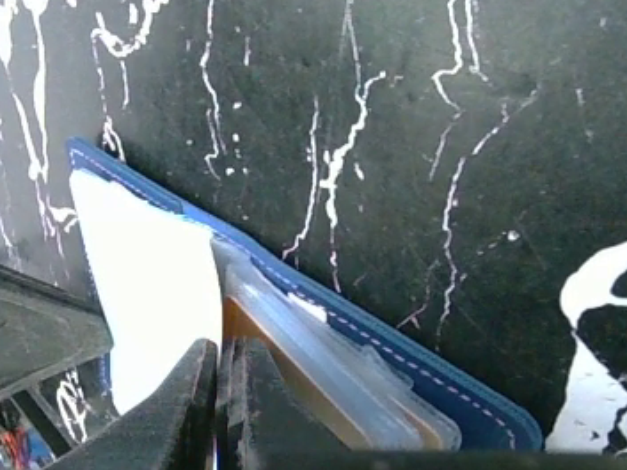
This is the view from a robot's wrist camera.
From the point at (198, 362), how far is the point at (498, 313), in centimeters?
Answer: 5 cm.
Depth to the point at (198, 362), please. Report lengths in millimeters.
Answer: 121 mm.
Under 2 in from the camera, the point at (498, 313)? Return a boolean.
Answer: False
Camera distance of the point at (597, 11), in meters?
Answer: 0.10 m.
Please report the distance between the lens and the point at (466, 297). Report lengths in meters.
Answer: 0.12 m.
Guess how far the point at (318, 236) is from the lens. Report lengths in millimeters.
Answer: 149 mm.
